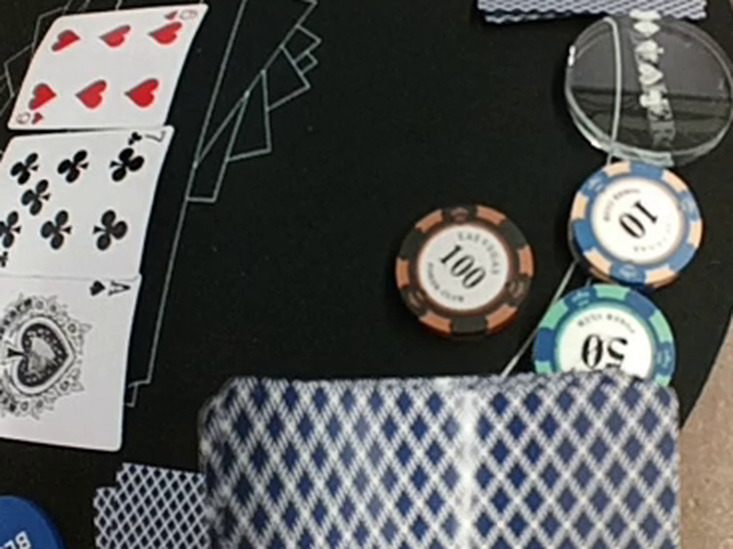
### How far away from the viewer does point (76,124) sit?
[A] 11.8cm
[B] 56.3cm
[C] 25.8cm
C

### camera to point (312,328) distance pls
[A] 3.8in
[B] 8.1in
B

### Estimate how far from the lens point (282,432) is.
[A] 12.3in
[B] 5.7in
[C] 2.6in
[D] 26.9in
C

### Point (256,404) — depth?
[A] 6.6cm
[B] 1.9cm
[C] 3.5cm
A

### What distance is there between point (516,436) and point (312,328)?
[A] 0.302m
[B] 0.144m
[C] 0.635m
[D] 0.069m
B

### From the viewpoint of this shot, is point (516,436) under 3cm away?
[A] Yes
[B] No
B

